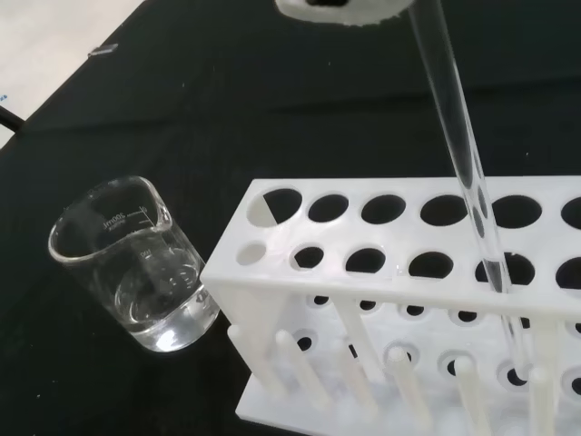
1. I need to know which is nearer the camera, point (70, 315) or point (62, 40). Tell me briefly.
I'd say point (70, 315).
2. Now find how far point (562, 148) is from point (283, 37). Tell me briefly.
Close to 0.360 metres.
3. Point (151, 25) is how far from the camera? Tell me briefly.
Point (151, 25) sits about 0.806 metres away.
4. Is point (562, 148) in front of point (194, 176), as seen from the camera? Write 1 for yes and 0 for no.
1
